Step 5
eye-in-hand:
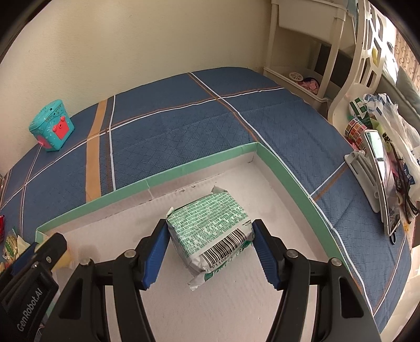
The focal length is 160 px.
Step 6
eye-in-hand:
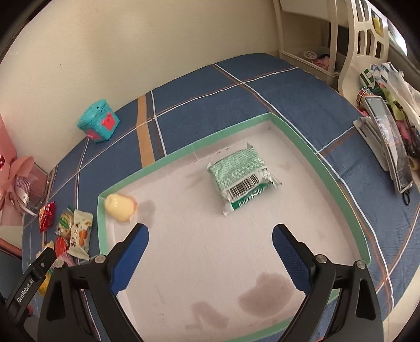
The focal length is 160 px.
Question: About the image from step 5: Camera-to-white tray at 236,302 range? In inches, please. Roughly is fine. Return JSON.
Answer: {"answer_in": 4}

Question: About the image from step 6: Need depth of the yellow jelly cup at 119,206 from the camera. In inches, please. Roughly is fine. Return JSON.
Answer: {"answer_in": 8}

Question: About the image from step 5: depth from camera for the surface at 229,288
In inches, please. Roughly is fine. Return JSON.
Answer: {"answer_in": 5}

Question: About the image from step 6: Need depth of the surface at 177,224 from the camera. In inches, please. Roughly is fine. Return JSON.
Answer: {"answer_in": 8}

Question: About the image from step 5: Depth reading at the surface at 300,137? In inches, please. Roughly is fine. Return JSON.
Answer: {"answer_in": 9}

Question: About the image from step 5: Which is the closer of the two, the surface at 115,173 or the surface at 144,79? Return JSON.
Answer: {"answer": "surface at 115,173"}

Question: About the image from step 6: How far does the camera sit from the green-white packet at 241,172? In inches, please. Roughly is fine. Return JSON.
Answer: {"answer_in": 7}

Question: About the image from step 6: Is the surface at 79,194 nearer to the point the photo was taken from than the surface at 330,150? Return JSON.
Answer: {"answer": false}

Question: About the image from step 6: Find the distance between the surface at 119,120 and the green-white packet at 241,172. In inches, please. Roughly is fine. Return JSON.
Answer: {"answer_in": 15}

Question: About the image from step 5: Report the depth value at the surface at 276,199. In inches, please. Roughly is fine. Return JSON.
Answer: {"answer_in": 6}

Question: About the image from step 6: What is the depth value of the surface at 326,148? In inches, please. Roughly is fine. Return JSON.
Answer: {"answer_in": 7}

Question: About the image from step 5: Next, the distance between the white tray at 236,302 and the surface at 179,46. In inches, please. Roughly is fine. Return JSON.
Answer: {"answer_in": 19}

